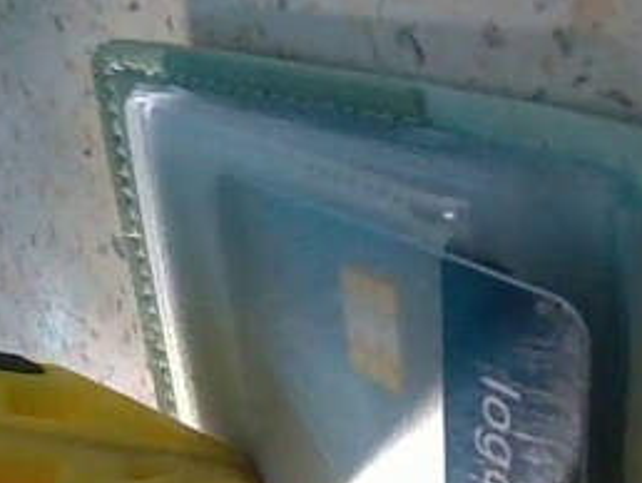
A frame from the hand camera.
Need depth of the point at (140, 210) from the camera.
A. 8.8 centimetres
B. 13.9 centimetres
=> B.
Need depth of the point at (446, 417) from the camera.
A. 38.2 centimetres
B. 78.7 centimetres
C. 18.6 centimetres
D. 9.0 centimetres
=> D.
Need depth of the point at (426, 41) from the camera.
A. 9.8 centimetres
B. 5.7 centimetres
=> A.
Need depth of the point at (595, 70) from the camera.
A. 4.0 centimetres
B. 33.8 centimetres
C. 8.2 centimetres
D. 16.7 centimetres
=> C.
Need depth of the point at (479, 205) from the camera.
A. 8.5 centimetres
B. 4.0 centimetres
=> A.
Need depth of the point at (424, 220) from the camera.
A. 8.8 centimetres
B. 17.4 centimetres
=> A.
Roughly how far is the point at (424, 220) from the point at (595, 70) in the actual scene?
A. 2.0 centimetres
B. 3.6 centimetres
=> A.
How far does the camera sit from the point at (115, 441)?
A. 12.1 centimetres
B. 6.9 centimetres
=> A.
